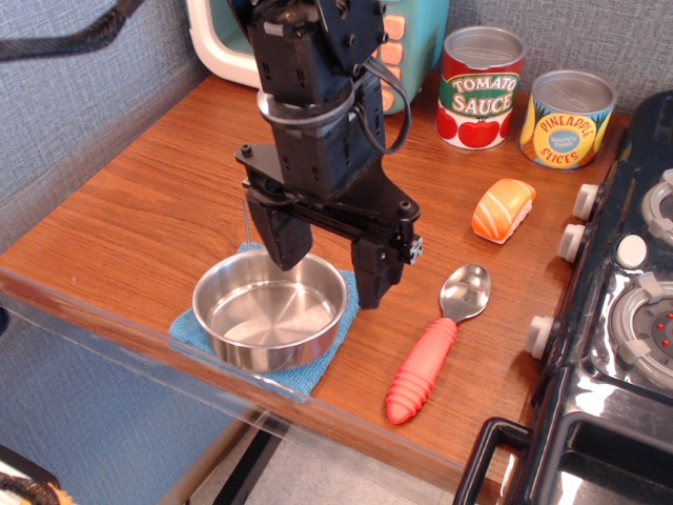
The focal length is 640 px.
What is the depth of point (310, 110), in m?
0.251
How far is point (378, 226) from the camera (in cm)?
28.1
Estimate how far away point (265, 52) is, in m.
0.245
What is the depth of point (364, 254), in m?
0.284
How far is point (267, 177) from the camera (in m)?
0.303
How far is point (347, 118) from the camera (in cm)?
26.9
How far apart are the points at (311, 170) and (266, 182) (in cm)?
4.6
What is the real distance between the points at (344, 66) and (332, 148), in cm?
3.8
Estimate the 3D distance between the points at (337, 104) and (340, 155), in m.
0.028
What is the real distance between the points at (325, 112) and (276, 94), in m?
0.023
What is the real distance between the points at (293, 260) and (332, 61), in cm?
13.0
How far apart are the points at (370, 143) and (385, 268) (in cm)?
5.7
